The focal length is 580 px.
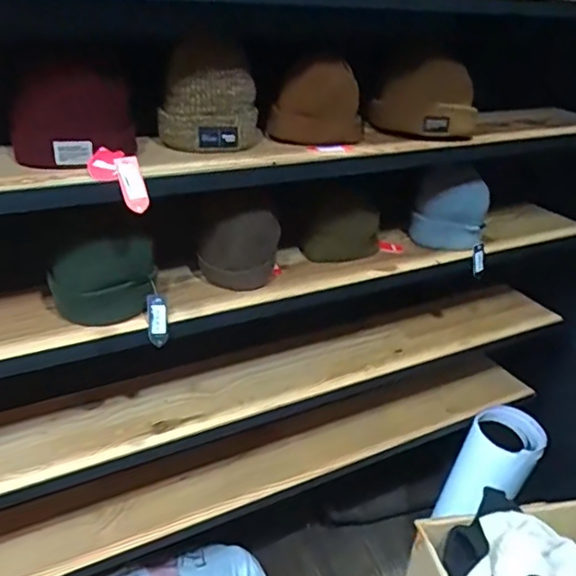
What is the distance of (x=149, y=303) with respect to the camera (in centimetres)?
83.3

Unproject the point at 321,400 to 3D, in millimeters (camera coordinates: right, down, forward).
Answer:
(64, 212, 1096)

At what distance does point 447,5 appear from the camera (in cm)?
102.3

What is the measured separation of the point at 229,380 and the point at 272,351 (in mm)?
128

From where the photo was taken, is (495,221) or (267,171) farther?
(495,221)

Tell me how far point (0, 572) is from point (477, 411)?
1.02 m

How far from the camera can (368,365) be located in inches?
45.66

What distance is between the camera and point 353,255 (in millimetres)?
1068

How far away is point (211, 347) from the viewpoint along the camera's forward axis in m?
1.10

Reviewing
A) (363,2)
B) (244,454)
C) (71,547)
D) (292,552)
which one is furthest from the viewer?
(292,552)

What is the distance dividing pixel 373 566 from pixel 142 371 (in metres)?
1.03

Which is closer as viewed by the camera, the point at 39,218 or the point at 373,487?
the point at 39,218

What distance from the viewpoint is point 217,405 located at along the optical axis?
3.347ft

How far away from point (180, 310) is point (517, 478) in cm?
88.7

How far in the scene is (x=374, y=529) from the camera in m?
1.75

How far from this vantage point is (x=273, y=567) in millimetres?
1675

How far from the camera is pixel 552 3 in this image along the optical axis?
1090 millimetres

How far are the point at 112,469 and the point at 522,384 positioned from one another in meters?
1.02

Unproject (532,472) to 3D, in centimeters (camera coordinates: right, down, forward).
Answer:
(53.5, 40.5, 127.1)

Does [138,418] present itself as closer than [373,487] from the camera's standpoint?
Yes

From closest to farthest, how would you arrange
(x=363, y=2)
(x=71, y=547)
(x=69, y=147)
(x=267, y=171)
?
(x=69, y=147), (x=267, y=171), (x=363, y=2), (x=71, y=547)

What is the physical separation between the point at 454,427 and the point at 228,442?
529mm

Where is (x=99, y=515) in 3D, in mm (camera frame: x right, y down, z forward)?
(-353, 425, 1085)
